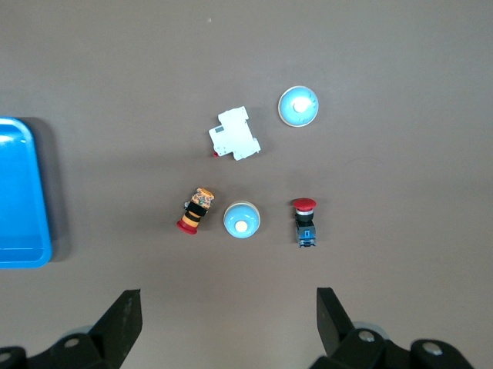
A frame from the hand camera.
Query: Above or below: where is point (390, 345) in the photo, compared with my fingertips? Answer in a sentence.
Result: In the photo, point (390, 345) is below the fingertips.
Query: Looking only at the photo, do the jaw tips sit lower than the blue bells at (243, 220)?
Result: Yes.
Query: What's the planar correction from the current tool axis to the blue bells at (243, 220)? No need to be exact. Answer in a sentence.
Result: To line the gripper up with the blue bells at (243, 220) in its own frame, it should move 1 centimeter right and 4 centimeters down.
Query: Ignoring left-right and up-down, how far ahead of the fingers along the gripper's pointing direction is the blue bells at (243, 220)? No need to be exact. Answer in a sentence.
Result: The forward offset of the blue bells at (243, 220) from the gripper's fingertips along the tool axis is 33 centimeters.
